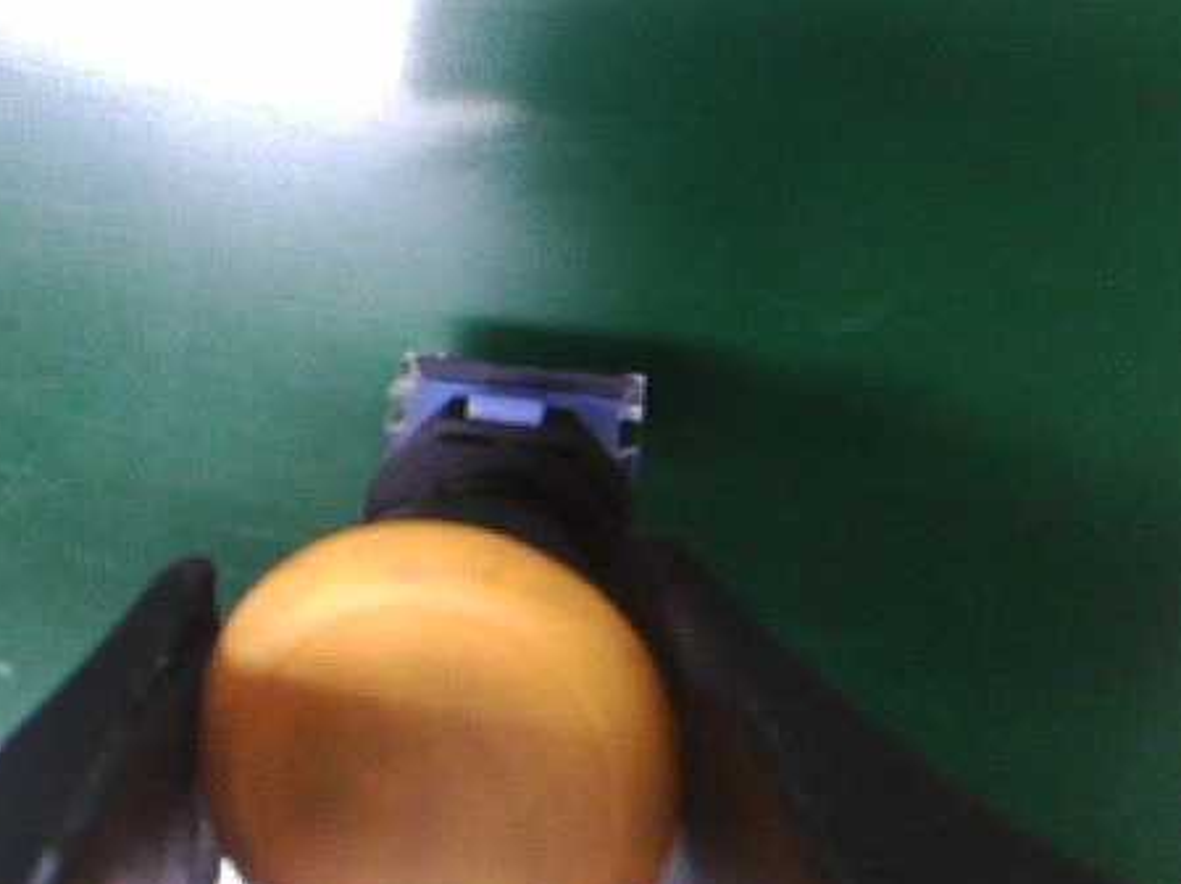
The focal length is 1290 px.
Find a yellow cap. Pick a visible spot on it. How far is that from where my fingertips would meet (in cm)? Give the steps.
Where the fingertips would meet: pixel (446, 656), depth ≈ 11.7 cm
Yellow cap: pixel (440, 745), depth ≈ 8.8 cm
Ahead = object depth − fingertip depth = 8.8 − 11.7 = -2.9 cm
Right of the fingertips ≈ -0.1 cm
Down from the fingertips ≈ -0.2 cm
Distance = √(ahead² + right² + down²) = √((-2.9)² + (-0.1)² + (-0.2)²) = 2.9 cm
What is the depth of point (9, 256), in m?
0.18
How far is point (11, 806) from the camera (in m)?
0.08
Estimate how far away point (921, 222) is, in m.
0.17
